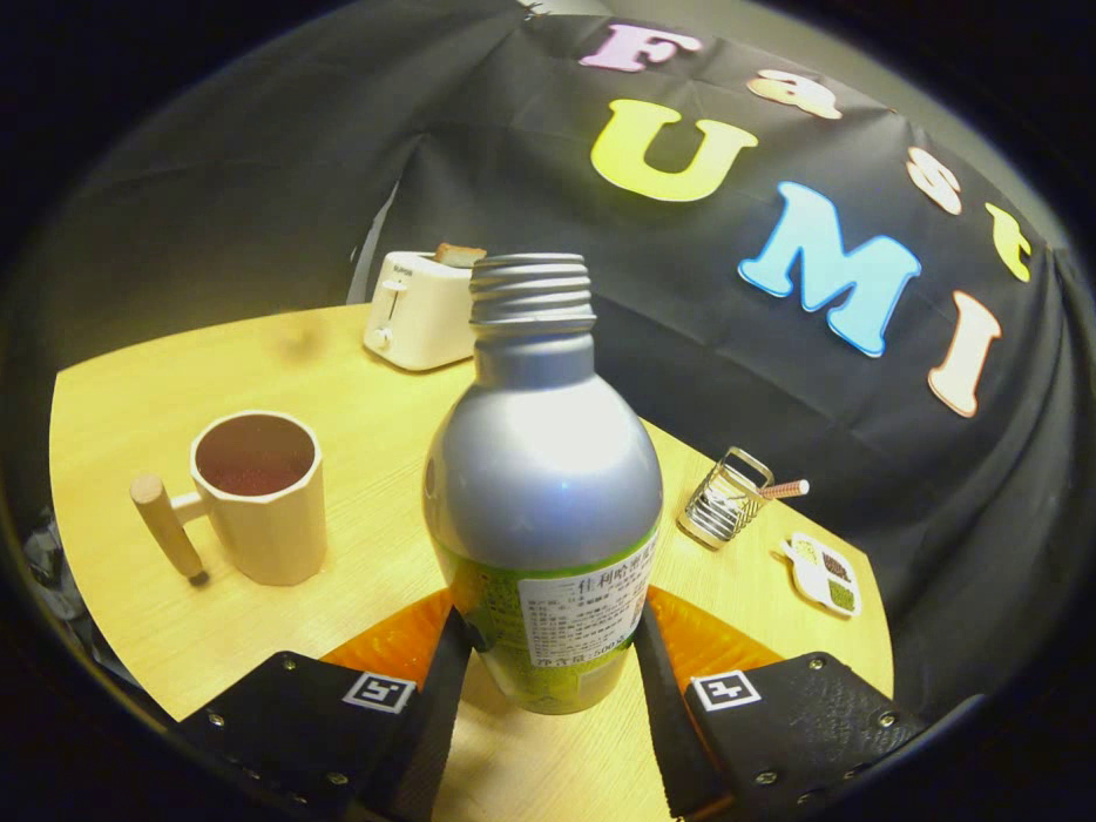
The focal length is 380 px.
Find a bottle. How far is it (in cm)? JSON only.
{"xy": [540, 471], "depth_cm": 7.3}
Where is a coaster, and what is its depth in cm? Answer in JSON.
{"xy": [822, 567], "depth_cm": 39.3}
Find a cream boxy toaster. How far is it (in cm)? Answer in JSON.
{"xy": [420, 336], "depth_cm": 46.2}
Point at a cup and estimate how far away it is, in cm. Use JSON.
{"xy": [254, 453], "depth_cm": 20.1}
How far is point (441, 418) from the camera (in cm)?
44.7
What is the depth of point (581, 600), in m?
0.08
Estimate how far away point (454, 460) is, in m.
0.08
